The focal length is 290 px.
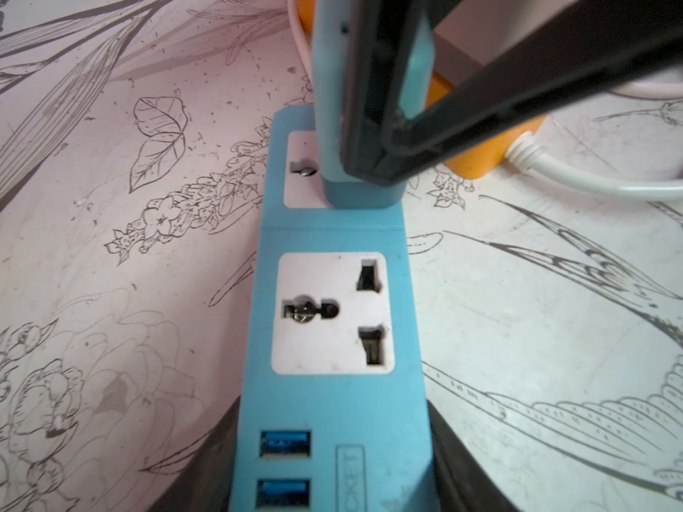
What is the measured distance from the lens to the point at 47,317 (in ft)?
0.386

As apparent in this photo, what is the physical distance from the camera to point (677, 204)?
12.9 centimetres

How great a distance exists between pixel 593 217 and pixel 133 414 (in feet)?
0.653

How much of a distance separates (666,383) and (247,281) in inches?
6.22

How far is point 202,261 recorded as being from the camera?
0.125 metres

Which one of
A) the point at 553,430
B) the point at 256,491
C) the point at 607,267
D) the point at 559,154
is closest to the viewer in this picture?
the point at 256,491

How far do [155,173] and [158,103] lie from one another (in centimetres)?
4.9

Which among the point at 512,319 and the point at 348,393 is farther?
the point at 512,319

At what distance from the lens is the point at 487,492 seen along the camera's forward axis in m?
0.061

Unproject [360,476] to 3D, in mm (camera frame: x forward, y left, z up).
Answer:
(67, -4, -47)

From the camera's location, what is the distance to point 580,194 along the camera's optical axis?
5.19 inches

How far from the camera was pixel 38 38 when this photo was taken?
189mm

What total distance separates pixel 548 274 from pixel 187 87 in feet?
0.683

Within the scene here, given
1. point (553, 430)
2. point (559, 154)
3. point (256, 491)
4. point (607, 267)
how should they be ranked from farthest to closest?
point (559, 154), point (607, 267), point (553, 430), point (256, 491)

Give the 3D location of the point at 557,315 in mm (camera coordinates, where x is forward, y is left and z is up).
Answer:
(113, -83, -21)

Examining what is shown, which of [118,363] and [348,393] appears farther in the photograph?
[118,363]

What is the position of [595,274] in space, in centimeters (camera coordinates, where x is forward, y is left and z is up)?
(11.9, -10.2, -0.7)

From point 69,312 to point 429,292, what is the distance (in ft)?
0.488

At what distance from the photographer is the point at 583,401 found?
0.336 feet

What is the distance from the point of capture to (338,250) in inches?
3.44

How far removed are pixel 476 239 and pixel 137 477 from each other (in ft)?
0.493

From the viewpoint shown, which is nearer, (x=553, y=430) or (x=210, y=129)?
(x=553, y=430)

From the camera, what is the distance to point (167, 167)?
0.145 m
